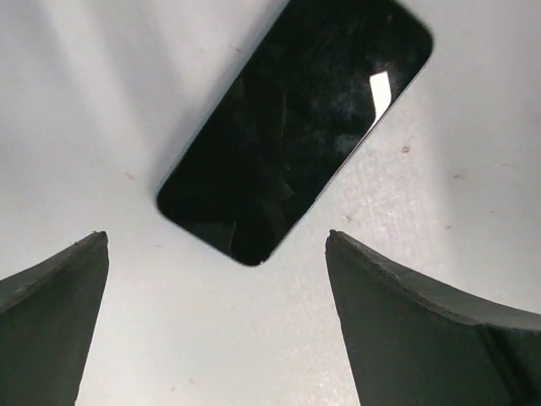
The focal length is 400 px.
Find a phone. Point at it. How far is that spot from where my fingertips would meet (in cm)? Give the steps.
Where the fingertips would meet: pixel (216, 241), depth ≈ 14.9 cm
Phone: pixel (344, 48), depth ≈ 17.6 cm
Ahead = object depth - fingertip depth = 17.6 - 14.9 = 2.7 cm
Right of the fingertips ≈ 5.7 cm
Down from the fingertips ≈ -8.3 cm
Distance = √(ahead² + right² + down²) = √(2.7² + 5.7² + (-8.3)²) = 10.4 cm
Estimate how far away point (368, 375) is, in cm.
10.7
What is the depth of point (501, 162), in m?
0.21
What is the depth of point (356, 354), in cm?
11.7
